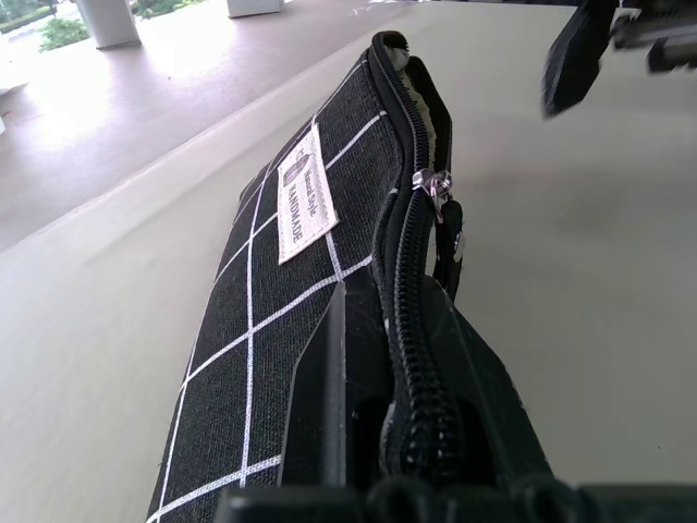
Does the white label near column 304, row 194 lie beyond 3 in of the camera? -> yes
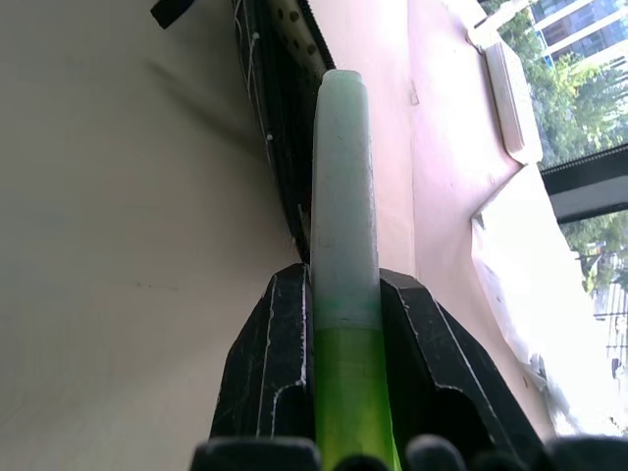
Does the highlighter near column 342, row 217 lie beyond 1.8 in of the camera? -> yes
